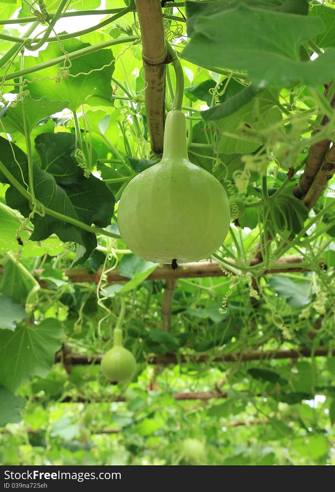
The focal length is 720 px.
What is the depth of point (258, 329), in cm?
242.3
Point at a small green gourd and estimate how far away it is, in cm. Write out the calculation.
Location: (118, 361)
Edge pixels: (117, 328), (118, 382)
Span in the image = √((118 − 117)² + (382 − 328)²) = 54 px
Actual span ≈ 14.6 cm
Distance = focal length × actual span / span in the image = 720 × 14.6 / 54 = 194.7 cm
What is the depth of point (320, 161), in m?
1.360
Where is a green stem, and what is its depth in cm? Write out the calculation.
Location: (70, 56)
Edge pixels: (4, 78), (136, 36)
Span in the image = √((136 − 4)² + (78 − 36)²) = 139 px
Actual span ≈ 22.9 cm
Distance = focal length × actual span / span in the image = 720 × 22.9 / 139 = 118.6 cm
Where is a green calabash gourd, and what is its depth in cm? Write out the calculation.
Location: (174, 205)
Edge pixels: (172, 264), (178, 111)
Span in the image = √((178 − 172)² + (264 − 111)²) = 153 px
Actual span ≈ 23.0 cm
Distance = focal length × actual span / span in the image = 720 × 23.0 / 153 = 108.2 cm
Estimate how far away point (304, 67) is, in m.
0.818
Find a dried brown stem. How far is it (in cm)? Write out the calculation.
Location: (182, 271)
Edge pixels: (0, 273), (325, 266)
Span in the image = √((325 − 0)² + (273 − 266)²) = 325 px
Actual span ≈ 84.7 cm
Distance = focal length × actual span / span in the image = 720 × 84.7 / 325 = 187.6 cm
